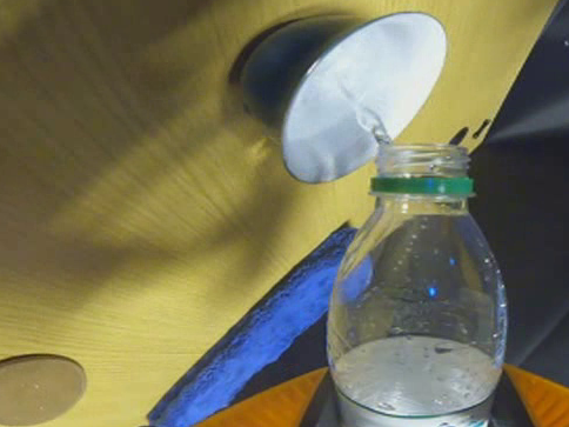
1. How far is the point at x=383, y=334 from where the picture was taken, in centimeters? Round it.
roughly 10 centimeters
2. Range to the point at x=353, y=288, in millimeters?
roughly 113 millimeters
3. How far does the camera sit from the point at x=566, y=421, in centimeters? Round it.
roughly 7 centimeters
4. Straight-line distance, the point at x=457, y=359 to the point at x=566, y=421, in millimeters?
roughly 40 millimeters
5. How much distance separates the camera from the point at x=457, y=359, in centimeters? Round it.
roughly 10 centimeters
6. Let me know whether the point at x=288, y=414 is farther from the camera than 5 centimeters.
yep
